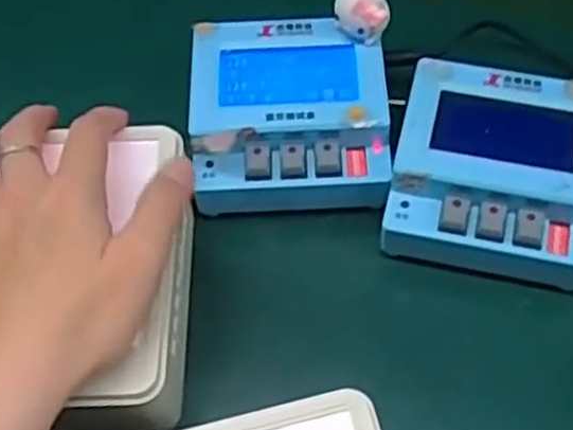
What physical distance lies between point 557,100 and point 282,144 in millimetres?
140

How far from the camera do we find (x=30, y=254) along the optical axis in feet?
1.042

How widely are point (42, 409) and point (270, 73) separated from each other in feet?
0.691

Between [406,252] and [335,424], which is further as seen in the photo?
[406,252]

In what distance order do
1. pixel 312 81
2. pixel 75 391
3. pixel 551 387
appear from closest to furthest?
pixel 75 391 → pixel 551 387 → pixel 312 81

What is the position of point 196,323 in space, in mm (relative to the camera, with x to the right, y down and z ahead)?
(-44, 53, 396)

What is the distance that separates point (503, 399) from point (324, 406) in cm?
10.5

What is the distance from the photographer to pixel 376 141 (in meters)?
0.411

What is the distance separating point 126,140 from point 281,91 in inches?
3.30

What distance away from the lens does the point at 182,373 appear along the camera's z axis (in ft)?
1.246

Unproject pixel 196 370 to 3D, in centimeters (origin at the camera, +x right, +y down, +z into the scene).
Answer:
(-4.3, 7.4, 38.3)

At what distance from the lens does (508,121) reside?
398 mm

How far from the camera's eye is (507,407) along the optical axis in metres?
0.375

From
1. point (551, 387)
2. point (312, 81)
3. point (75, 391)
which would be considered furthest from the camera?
point (312, 81)

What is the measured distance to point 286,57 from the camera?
1.412 feet

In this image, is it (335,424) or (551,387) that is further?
(551,387)

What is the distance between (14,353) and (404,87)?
0.762ft

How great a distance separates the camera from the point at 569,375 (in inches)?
14.80

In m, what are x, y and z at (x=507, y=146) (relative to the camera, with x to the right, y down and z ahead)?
(0.108, -0.033, 0.388)

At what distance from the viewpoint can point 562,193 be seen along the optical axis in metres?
0.370

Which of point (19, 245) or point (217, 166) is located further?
point (217, 166)

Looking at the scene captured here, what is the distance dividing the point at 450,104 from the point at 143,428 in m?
0.216

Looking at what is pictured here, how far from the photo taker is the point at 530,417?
371 mm
